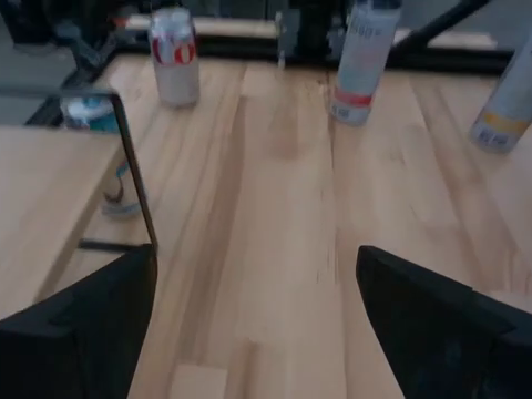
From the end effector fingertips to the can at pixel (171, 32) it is 0.445 m.
